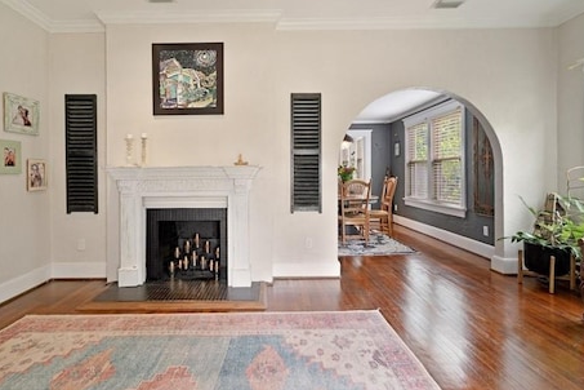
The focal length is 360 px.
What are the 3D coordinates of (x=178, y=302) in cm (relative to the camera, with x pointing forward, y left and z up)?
(319, 102, -95)

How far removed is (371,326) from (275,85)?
256cm

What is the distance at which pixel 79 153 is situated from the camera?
12.5 ft

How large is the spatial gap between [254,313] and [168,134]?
2027 mm

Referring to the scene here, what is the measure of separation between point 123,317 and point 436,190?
573 centimetres

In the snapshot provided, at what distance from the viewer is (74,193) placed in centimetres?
383

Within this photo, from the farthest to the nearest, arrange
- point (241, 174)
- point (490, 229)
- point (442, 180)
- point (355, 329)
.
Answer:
point (442, 180), point (490, 229), point (241, 174), point (355, 329)

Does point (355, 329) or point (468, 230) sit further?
point (468, 230)

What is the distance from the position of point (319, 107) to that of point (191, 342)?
2.71 meters

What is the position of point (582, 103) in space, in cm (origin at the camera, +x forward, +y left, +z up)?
(397, -300, 96)

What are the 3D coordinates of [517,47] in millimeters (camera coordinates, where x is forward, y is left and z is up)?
(4206, -2532, 1686)

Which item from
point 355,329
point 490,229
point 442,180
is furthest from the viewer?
point 442,180

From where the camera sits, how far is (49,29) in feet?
11.9

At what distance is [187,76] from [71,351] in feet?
8.83

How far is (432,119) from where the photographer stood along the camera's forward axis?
6.84m

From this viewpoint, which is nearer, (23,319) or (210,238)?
(23,319)

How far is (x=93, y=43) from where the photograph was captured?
3.74 meters

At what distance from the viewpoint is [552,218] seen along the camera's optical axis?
407 centimetres

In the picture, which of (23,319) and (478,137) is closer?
(23,319)

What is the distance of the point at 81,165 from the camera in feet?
12.6

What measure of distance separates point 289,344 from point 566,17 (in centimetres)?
444

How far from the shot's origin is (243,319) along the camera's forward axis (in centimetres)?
292

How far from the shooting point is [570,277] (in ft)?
12.7
